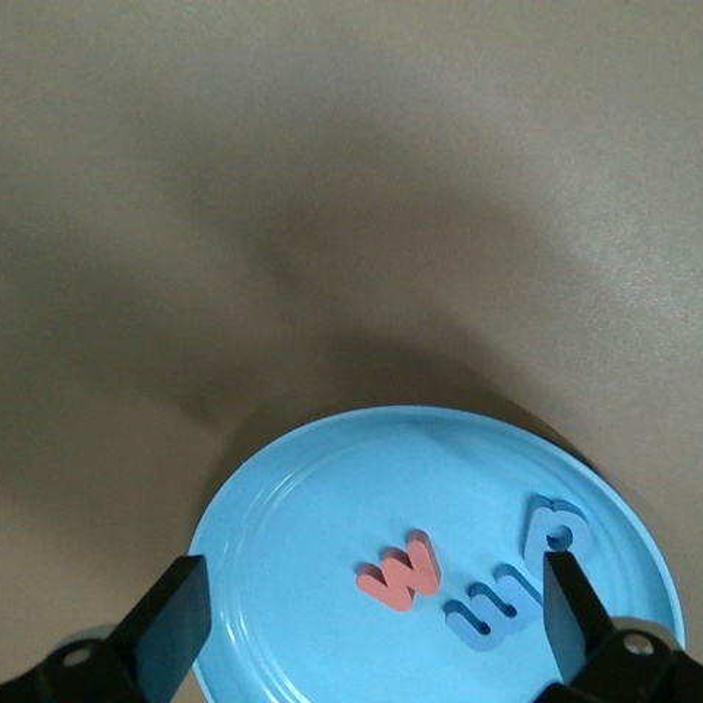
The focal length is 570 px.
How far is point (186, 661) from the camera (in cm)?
13.3
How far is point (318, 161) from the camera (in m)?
0.21
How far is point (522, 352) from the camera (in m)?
0.21
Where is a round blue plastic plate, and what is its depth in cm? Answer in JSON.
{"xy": [339, 491], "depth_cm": 23.2}
